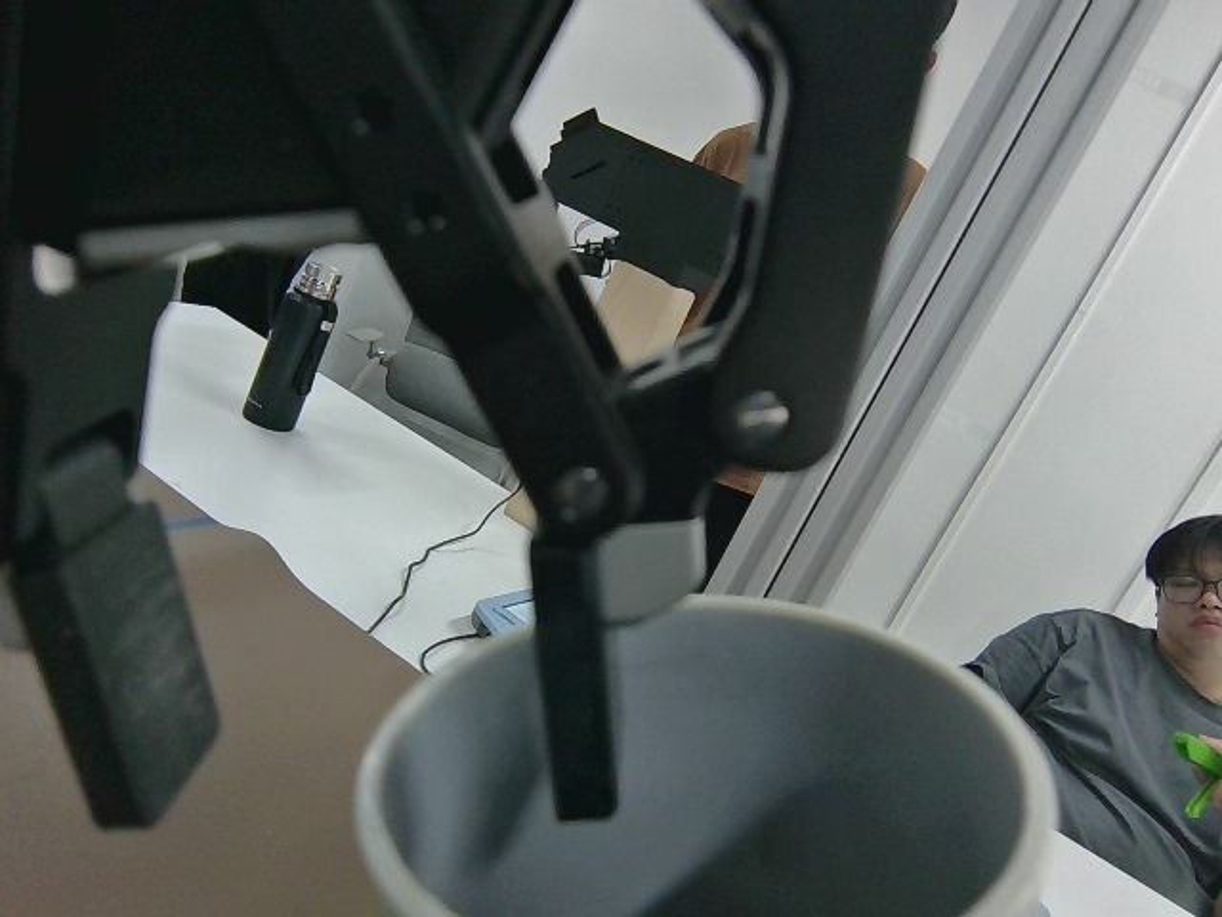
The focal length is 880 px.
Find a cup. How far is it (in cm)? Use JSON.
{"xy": [816, 772], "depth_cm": 14.3}
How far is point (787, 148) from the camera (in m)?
0.080
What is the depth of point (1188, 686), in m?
1.346
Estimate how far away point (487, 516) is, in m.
1.217
